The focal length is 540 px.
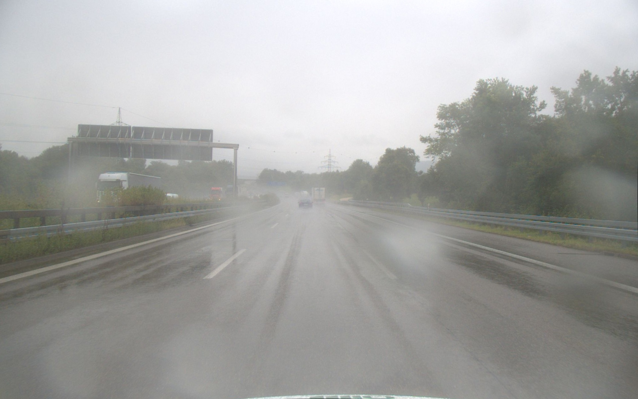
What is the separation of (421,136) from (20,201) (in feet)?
199

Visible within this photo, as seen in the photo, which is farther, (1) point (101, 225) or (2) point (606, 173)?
(2) point (606, 173)

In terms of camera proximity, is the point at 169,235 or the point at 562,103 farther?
the point at 562,103

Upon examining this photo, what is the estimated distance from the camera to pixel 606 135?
41748 millimetres

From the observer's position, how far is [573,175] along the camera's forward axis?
138 ft

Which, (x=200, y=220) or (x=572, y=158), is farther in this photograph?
(x=572, y=158)

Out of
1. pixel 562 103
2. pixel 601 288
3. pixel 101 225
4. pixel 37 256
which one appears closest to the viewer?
pixel 601 288

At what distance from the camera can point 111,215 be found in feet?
65.5

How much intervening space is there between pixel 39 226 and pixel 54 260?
973 mm

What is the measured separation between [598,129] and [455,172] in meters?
32.7

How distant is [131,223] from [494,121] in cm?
4819

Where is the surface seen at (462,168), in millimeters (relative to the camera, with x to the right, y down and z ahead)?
(19412, -3675, 75352)

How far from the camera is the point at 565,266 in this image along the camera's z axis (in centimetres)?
1231

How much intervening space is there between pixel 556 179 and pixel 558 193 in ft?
18.2

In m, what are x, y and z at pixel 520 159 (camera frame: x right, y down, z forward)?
(20.94, -3.69, 57.12)

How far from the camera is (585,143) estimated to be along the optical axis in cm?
4257

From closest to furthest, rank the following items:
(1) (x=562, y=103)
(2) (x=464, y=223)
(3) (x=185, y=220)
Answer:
(3) (x=185, y=220) < (2) (x=464, y=223) < (1) (x=562, y=103)

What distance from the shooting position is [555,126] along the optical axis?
59.8 m

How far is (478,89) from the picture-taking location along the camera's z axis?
66.5 metres

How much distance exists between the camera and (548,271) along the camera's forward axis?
1156 cm

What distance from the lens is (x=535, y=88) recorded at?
64.1 meters

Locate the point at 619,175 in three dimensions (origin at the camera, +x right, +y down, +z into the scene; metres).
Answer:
(23.59, -1.61, 42.91)

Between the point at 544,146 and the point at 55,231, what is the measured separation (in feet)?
171
